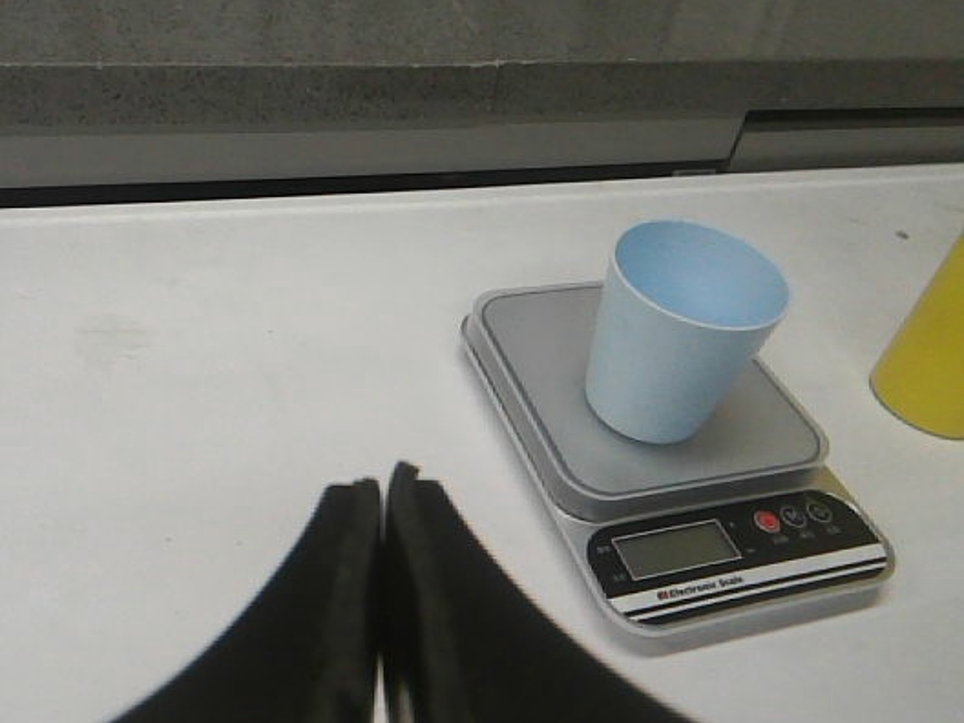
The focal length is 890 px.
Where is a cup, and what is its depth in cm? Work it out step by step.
Position in the image: (694, 300)
Opposite edges: (600, 418), (731, 235)
Size in the image = √((731 − 600)² + (418 − 235)²) = 225 px
Actual size ≈ 10.1 cm
Depth = focal length × actual size ÷ size in the image = 890 × 10.1 ÷ 225 = 40.0 cm
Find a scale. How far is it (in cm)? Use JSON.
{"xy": [727, 524], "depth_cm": 40.5}
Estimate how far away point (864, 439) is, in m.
0.487
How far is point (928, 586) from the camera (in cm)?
41.7
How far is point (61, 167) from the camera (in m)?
0.561
